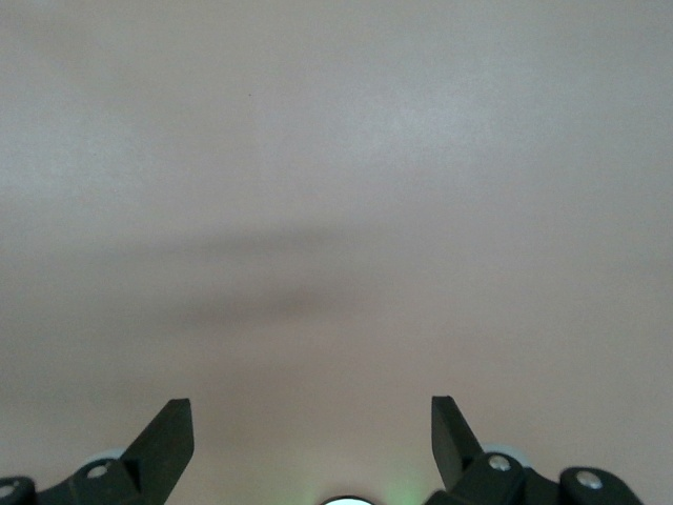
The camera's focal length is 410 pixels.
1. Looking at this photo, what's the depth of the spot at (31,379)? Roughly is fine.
678 mm.
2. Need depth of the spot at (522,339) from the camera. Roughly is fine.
628 mm.
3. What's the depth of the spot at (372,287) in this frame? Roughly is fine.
620 mm.
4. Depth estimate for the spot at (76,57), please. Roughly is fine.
570 mm.
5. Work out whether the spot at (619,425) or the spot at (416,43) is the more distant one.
The spot at (619,425).
